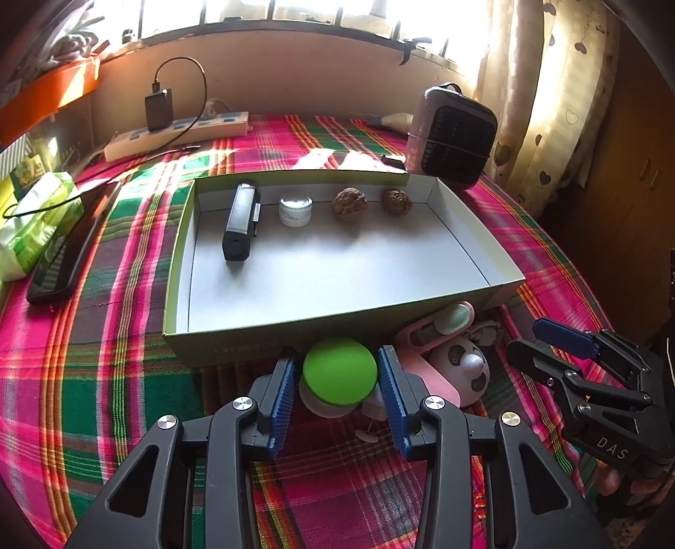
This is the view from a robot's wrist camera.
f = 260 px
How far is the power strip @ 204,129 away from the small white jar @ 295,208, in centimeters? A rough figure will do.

26 cm

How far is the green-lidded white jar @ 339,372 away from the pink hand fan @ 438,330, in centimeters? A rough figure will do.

6 cm

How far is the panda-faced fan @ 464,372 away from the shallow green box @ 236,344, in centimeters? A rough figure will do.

12 cm

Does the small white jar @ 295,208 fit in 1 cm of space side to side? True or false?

false

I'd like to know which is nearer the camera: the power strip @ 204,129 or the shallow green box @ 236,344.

the shallow green box

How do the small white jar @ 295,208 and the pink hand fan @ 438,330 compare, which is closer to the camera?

the pink hand fan

